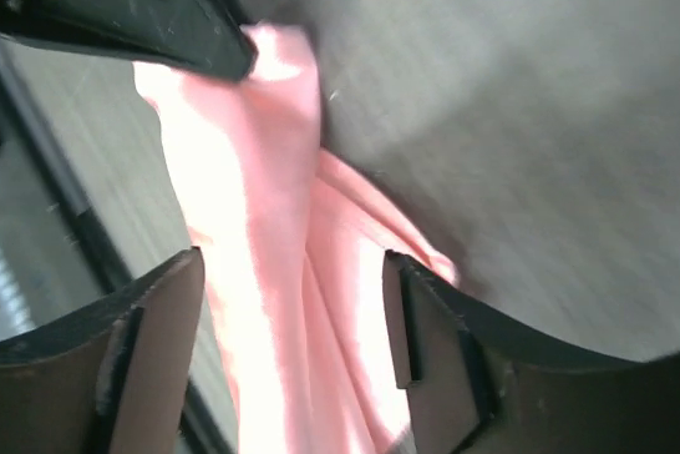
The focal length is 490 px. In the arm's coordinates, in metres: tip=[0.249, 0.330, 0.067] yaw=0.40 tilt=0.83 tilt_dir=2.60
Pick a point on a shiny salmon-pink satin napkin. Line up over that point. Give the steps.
Shiny salmon-pink satin napkin: pixel (293, 231)
Where the gripper would land: (362, 228)
Error right in the picture ≈ -0.017 m
Error up in the picture ≈ 0.002 m
Picture right, in the arm's axes = (cos(yaw), sin(yaw)) = (cos(0.40), sin(0.40)) = (0.921, 0.389)
Picture up, in the arm's axes = (-sin(yaw), cos(yaw)) = (-0.389, 0.921)
Move = error right × picture right + error up × picture up = -0.017 × (0.921, 0.389) + 0.002 × (-0.389, 0.921) = (-0.016, -0.005) m
Target = tip + move = (0.249, 0.330) + (-0.016, -0.005) = (0.233, 0.325) m
Length of the move = √((-0.016)² + (-0.005)²) = 0.017 m
Lined up already (within 0.02 m)? 0.017 < 0.02, so yes
